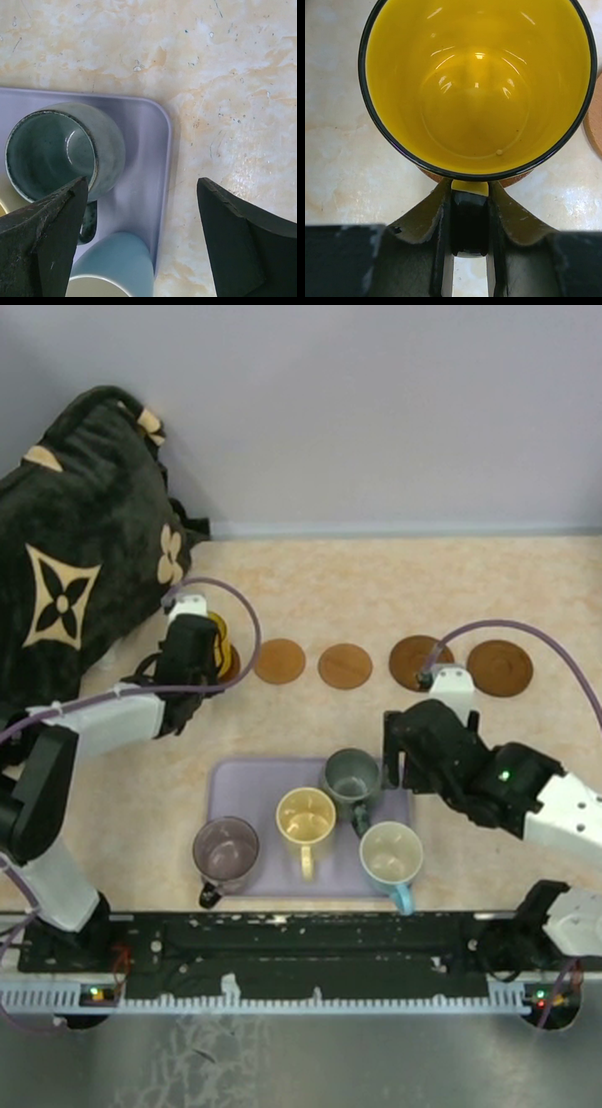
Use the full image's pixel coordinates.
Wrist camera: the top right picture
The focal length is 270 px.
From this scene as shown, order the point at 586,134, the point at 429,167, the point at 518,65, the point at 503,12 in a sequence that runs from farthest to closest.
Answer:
the point at 586,134 > the point at 518,65 > the point at 503,12 > the point at 429,167

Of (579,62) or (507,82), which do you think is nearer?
(579,62)

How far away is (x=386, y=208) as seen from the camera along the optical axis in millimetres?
195

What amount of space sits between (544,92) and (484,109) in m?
0.04

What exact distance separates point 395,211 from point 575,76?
0.477ft

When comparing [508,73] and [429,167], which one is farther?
[508,73]

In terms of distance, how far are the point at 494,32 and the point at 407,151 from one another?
3.28 inches

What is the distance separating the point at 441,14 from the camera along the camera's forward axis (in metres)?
0.13

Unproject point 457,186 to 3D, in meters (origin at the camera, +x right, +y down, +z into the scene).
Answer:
(0.002, 0.016, 0.115)

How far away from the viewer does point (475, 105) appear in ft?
0.54

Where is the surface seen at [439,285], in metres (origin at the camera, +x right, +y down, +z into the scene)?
(-0.003, 0.032, 0.065)

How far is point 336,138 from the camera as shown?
199 millimetres

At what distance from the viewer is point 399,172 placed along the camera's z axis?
0.641ft

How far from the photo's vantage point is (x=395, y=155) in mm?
196

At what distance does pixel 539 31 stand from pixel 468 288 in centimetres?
16.9

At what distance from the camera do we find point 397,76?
0.13 metres

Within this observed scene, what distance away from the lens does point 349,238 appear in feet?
0.12
